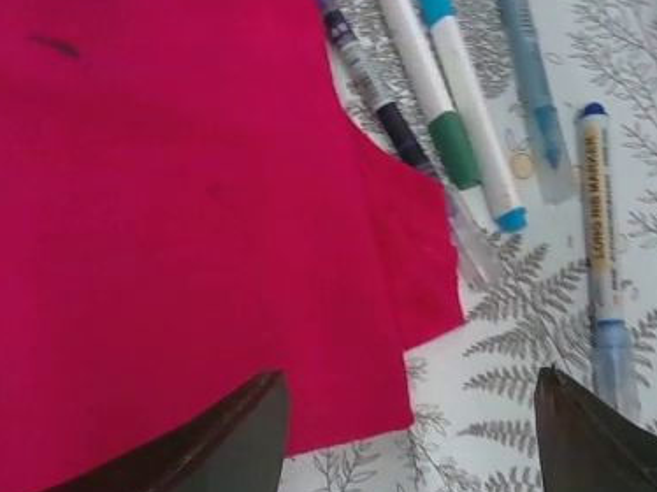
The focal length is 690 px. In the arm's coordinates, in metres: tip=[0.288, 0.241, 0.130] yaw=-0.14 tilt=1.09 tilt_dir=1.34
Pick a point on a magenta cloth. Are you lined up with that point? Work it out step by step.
Magenta cloth: pixel (129, 209)
Where the gripper would land if lowered vertically: (366, 409)
Offset right in the picture ≈ -0.086 m
Offset up in the picture ≈ 0.068 m
Picture right, in the arm's axes = (cos(yaw), sin(yaw)) = (cos(-0.14), sin(-0.14)) = (0.990, -0.140)
Picture up, in the arm's axes = (-sin(yaw), cos(yaw)) = (0.140, 0.990)
Move = offset right × picture right + offset up × picture up = -0.086 × (0.990, -0.140) + 0.068 × (0.140, 0.990) = (-0.076, 0.079) m
Target = tip + move = (0.288, 0.241) + (-0.076, 0.079) = (0.212, 0.320) m
Distance to move = √((-0.076)² + 0.079²) = 0.110 m
Lined up (within 0.02 m)? 0.110 ≥ 0.02, so no
